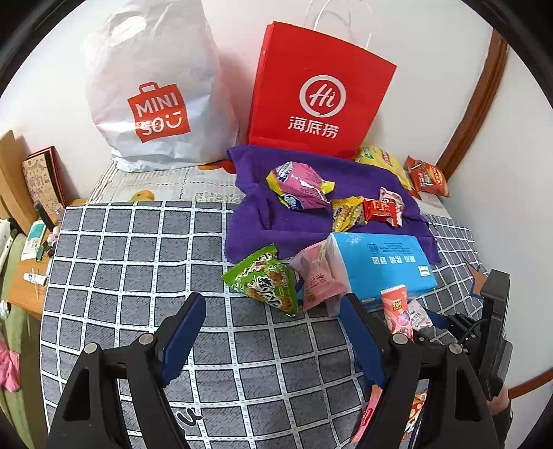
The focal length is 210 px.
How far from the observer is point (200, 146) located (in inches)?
12.37

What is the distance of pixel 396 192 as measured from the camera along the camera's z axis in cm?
39.9

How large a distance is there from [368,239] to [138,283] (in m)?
0.27

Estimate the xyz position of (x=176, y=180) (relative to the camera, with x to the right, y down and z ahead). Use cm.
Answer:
(-15.9, -9.9, 31.7)

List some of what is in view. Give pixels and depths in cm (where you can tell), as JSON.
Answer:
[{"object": "white plastic bag", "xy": [151, 97], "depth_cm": 21.7}, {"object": "wooden ledge", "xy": [21, 276]}, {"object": "red paper bag", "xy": [321, 93], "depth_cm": 29.7}, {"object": "green snack packet", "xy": [264, 285], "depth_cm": 20.2}, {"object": "purple towel", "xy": [276, 224], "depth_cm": 29.5}]

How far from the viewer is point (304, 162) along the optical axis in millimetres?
386

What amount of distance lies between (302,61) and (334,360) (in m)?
0.42

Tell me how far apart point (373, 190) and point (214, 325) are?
1.311ft

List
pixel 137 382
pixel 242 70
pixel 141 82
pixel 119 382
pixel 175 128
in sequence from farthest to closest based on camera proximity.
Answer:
pixel 242 70 → pixel 175 128 → pixel 141 82 → pixel 119 382 → pixel 137 382

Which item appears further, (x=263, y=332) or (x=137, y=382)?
(x=263, y=332)

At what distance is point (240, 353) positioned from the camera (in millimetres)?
187

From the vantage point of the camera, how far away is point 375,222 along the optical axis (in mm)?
345

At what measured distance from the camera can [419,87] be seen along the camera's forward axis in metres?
0.36

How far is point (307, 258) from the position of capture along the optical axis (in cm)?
23.6

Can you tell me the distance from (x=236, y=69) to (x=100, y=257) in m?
0.41

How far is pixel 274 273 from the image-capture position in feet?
0.65

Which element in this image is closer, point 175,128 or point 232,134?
point 175,128

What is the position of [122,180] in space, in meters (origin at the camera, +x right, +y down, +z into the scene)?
(-0.265, -0.104, 0.296)
